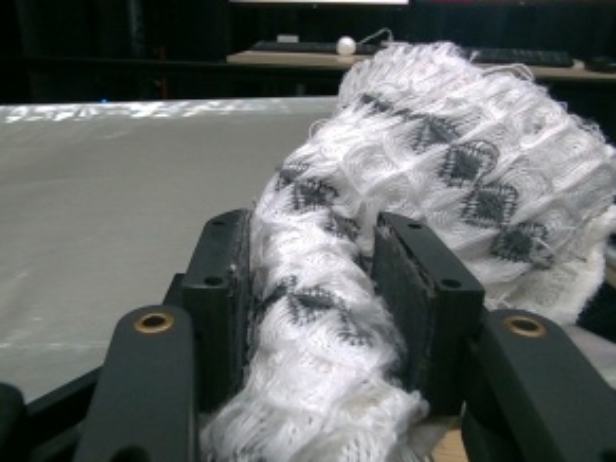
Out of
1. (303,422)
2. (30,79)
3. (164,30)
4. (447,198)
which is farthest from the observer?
(164,30)

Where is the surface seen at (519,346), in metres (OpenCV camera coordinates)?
(0.031, 0.017, 0.070)

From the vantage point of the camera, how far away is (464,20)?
1.515m

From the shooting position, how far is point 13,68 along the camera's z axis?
4.169 feet

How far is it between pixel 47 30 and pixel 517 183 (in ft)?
5.295

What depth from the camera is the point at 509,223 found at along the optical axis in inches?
5.08

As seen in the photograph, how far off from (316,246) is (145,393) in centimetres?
5.4

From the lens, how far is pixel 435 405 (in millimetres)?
81

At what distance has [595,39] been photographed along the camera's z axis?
1.372 m

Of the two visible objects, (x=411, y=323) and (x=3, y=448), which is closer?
(x=3, y=448)

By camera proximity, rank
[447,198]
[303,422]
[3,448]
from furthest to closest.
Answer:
[447,198] → [303,422] → [3,448]

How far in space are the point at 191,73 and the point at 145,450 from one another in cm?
120.0

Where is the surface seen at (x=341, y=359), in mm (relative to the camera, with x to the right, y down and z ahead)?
(6, 22, 81)

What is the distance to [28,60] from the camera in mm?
1267

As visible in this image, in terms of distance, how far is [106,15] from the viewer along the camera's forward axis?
1747mm

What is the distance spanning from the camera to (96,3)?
5.431 feet

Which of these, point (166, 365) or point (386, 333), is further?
point (386, 333)

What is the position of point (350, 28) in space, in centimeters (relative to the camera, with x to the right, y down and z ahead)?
(13.9, -67.9, 156.0)

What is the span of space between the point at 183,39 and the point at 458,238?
187.7 cm

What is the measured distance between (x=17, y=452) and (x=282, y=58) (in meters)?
1.294

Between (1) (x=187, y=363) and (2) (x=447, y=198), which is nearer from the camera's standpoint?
(1) (x=187, y=363)

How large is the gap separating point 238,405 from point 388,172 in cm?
7.5

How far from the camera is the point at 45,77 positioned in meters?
1.372
